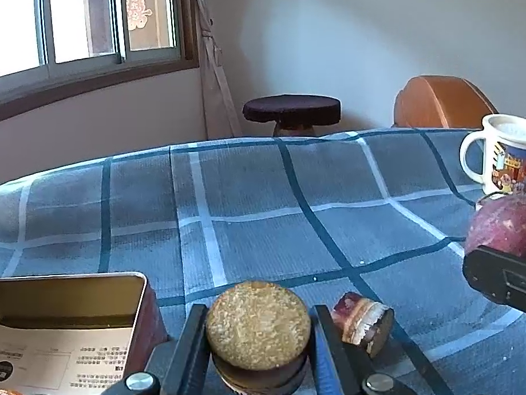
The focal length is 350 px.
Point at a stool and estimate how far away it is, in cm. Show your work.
Position in the image: (295, 114)
Endpoints: (244, 116), (340, 114)
Apparent size = sqrt((340 - 244)**2 + (116 - 114)**2) = 96 px
Real size ~ 59.3 cm
Depth = focal length * real size / apparent size = 350 * 59.3 / 96 = 216.2 cm
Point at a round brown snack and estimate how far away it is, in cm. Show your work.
Position in the image: (257, 326)
Endpoints: (206, 325), (310, 325)
Apparent size = 310 - 206 = 104 px
Real size ~ 3.2 cm
Depth = focal length * real size / apparent size = 350 * 3.2 / 104 = 10.8 cm
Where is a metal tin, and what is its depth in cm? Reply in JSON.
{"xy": [95, 300], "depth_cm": 21.8}
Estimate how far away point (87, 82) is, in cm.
134.5
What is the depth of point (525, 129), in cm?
34.7
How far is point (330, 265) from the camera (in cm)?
28.8
